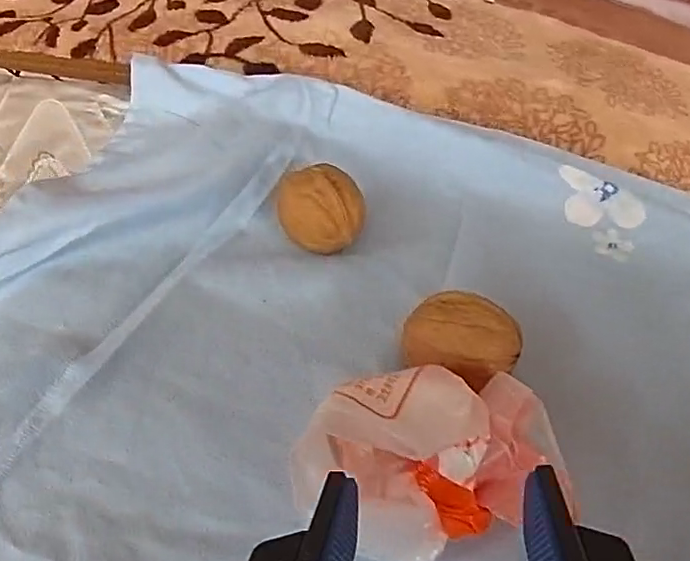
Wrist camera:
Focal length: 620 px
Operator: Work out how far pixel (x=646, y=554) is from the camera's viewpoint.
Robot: 16.4 cm
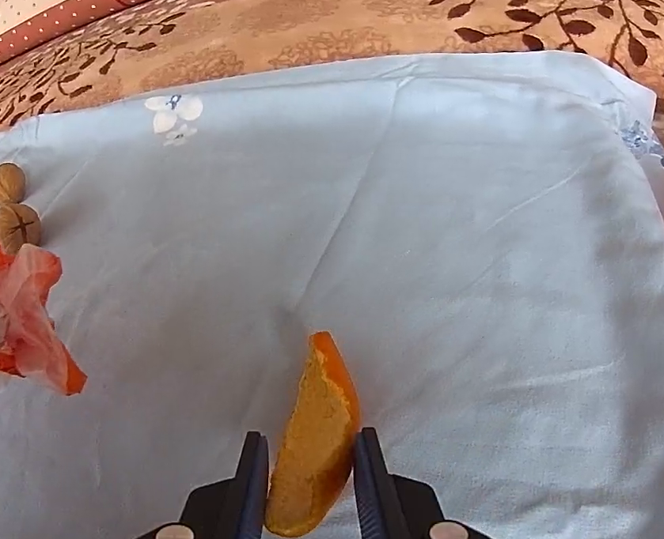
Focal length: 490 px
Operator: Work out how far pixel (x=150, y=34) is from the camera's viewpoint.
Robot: 45.3 cm
